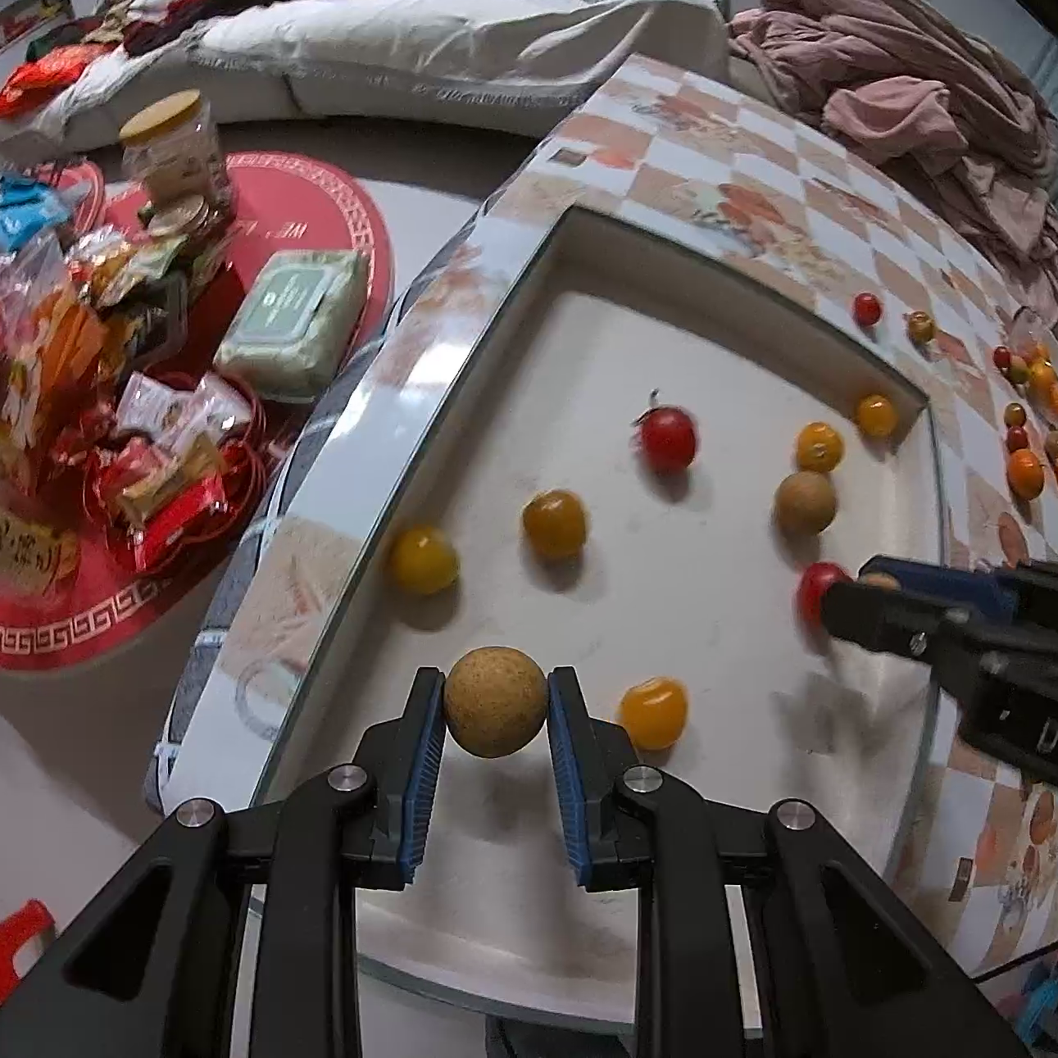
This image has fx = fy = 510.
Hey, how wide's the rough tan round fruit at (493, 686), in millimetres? That'd be about 23 mm.
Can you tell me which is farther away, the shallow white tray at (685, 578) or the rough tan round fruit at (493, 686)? That would be the shallow white tray.
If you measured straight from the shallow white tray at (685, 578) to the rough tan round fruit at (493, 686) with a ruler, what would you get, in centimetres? About 9.5 cm, straight-line.
